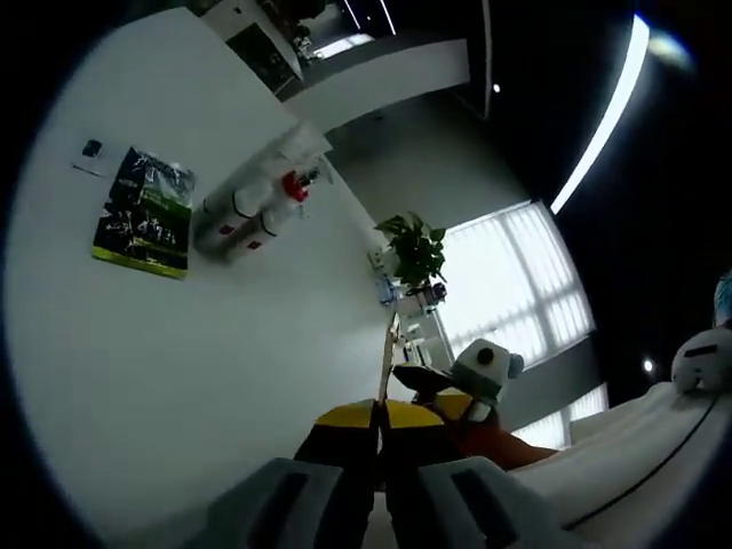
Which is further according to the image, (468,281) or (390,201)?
(390,201)

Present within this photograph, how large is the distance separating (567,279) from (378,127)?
10.408ft

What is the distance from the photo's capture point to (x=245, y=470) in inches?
6.40

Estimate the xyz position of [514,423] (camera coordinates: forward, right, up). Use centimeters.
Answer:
(201.6, 149.3, -145.5)

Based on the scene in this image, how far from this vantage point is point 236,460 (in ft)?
0.527

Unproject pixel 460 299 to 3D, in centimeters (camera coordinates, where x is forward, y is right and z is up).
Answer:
(242.0, 87.5, -9.8)

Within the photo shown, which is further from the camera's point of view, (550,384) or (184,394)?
(550,384)

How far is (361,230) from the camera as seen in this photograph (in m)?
1.172

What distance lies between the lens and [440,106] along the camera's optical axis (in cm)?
273.1

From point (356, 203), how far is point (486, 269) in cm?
168.6

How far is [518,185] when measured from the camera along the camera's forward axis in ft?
7.722

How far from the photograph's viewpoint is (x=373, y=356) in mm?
649

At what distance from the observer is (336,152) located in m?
2.988

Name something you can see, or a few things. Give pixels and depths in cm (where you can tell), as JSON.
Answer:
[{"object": "potted plant", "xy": [414, 246], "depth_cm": 108.2}, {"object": "white table", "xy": [172, 378]}, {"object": "thin gold packet", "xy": [389, 360]}]

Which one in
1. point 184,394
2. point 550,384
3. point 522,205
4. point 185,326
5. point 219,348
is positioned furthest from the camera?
point 522,205

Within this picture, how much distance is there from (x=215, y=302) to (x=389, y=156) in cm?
311.1

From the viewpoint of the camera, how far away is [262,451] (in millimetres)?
197

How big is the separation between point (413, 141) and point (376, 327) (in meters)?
2.897
